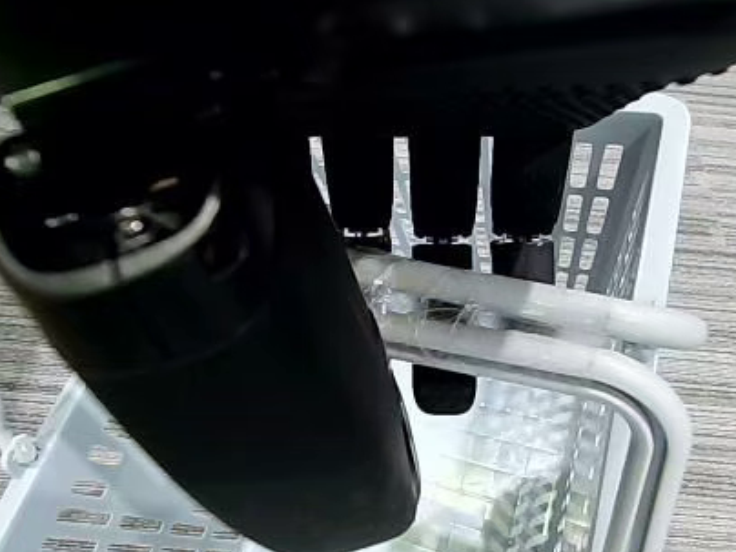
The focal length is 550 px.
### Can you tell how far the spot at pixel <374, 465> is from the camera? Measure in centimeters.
The camera is 8 cm from the spot at pixel <374, 465>.

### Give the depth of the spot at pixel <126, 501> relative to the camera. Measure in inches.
Maybe 12 in.

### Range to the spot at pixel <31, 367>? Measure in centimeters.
Roughly 71 cm from the viewpoint.

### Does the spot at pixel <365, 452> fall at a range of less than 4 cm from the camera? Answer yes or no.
no

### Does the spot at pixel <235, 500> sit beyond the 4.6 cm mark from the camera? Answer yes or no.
yes

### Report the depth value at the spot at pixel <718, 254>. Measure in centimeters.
The depth is 77 cm.

